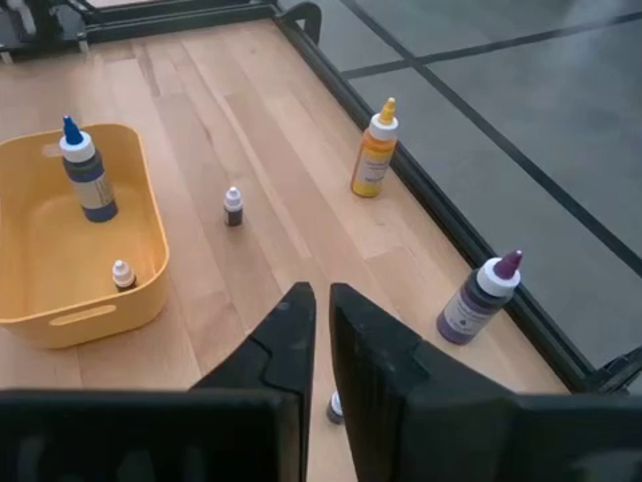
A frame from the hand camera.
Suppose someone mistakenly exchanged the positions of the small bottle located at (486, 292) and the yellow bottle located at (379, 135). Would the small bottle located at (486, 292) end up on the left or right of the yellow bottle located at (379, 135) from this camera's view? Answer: Left
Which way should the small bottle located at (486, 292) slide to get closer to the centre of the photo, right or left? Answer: Left
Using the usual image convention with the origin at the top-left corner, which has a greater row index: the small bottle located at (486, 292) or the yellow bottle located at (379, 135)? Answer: The small bottle
